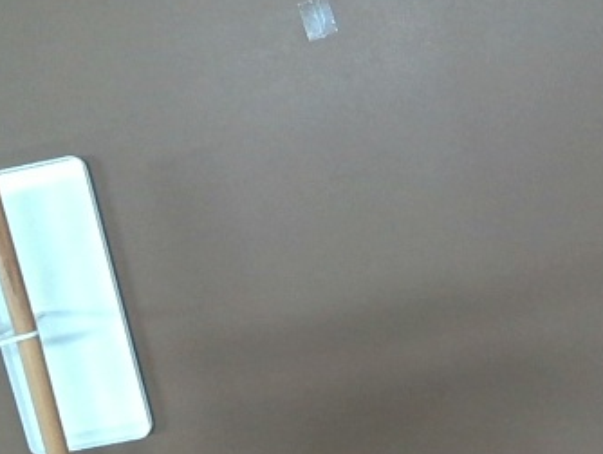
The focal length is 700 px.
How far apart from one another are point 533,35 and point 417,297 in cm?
22.5

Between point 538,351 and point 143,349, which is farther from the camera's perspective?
point 143,349

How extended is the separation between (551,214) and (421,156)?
0.114m

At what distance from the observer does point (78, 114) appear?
576mm

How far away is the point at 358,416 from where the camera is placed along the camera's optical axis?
22.89 inches

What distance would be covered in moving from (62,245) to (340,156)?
235 mm

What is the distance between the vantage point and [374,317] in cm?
56.9

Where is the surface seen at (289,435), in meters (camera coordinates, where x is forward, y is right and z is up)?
(0.590, -0.009, -0.175)

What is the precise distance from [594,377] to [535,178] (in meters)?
0.174

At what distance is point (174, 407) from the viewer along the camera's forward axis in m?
0.598

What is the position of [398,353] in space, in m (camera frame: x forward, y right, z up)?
(0.571, 0.080, -0.104)

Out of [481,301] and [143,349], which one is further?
[143,349]

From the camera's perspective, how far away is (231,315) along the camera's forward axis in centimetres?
58.2

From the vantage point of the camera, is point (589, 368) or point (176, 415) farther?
point (176, 415)

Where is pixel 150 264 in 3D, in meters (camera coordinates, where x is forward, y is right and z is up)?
(0.584, -0.121, -0.031)

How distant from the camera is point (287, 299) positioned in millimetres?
575

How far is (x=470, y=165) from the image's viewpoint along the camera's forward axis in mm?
546

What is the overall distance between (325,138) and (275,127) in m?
0.041

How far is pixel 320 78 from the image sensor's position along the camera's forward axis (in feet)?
1.807

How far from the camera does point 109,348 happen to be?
1.936 feet

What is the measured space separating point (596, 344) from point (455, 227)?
15.3cm
